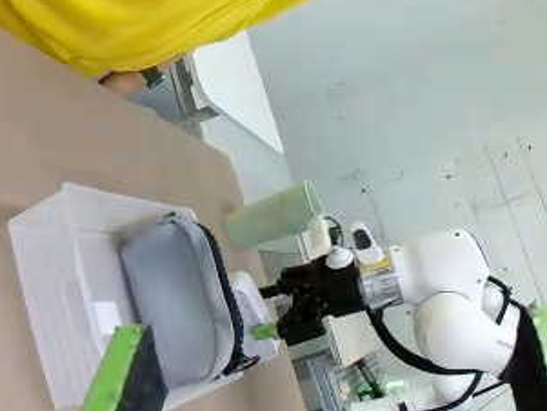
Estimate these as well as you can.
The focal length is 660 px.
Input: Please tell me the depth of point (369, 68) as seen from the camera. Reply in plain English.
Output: Looking through the camera, point (369, 68) is about 3.146 metres away.
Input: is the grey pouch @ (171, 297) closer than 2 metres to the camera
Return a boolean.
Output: True
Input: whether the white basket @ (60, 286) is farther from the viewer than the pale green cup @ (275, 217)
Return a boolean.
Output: False
